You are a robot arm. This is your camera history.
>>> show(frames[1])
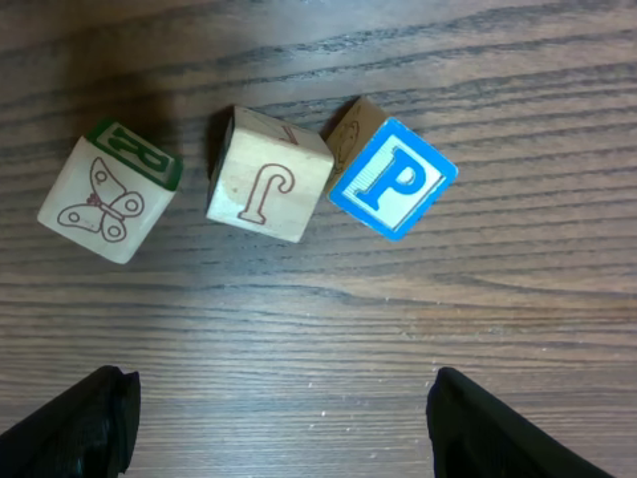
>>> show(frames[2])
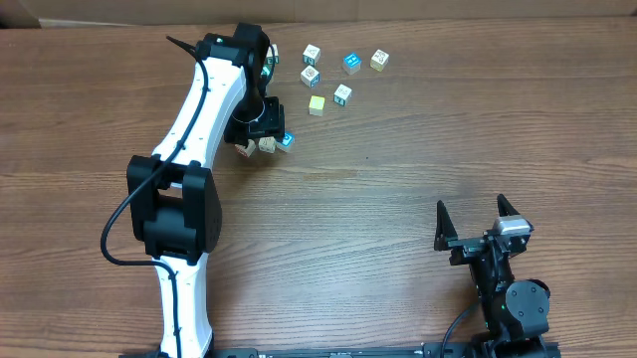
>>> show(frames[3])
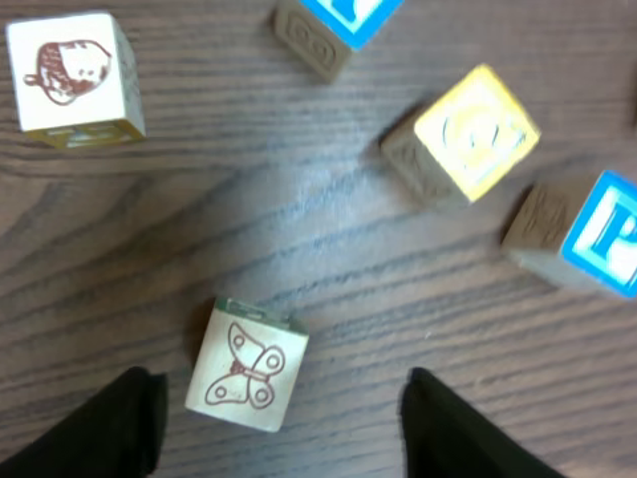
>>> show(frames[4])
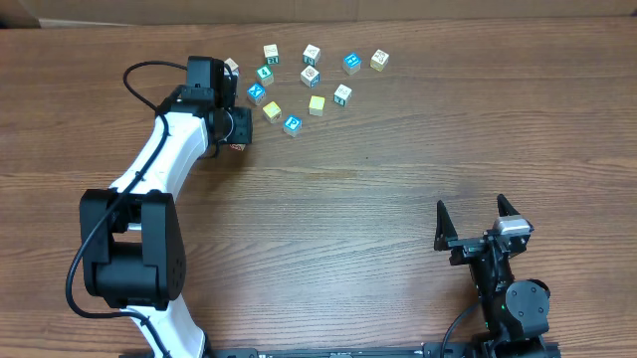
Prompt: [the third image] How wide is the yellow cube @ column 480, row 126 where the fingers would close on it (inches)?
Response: approx. 1.2 inches

